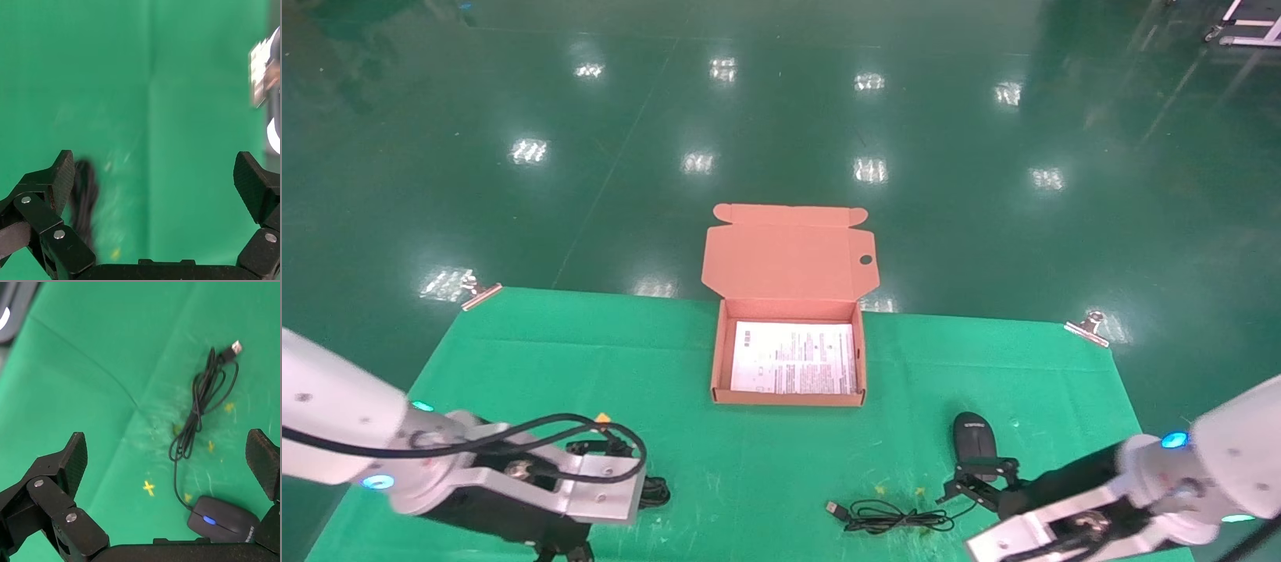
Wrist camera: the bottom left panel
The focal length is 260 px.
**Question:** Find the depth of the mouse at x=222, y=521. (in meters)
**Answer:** 0.340 meters

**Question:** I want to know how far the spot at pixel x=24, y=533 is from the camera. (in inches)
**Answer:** 3.9 inches

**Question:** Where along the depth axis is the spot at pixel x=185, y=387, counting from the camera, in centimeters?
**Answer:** 31.8 centimeters

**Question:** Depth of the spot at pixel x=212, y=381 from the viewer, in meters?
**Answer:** 0.318 meters

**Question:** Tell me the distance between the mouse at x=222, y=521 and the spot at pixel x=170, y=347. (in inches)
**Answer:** 9.4 inches

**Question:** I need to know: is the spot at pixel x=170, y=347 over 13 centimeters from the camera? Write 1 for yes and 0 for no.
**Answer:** 1

